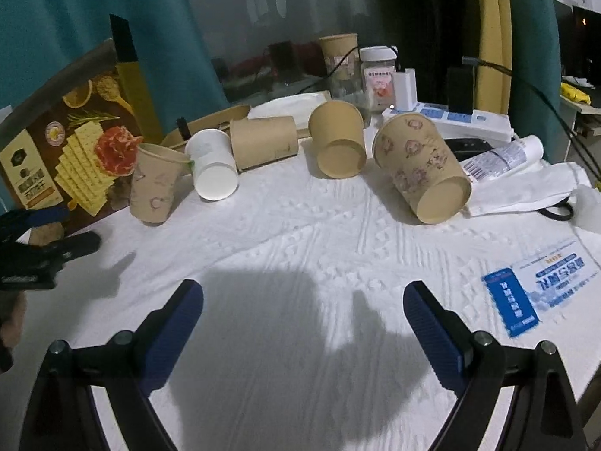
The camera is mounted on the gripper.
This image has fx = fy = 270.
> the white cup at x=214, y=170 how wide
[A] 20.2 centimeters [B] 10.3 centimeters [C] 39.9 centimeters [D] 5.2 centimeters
[D]
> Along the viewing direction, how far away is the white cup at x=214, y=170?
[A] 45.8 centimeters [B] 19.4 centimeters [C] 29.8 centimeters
[C]
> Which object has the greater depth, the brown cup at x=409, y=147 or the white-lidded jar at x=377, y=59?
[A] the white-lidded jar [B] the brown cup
[A]
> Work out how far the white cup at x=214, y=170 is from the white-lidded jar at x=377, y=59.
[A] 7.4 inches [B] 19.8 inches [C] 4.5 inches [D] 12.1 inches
[D]
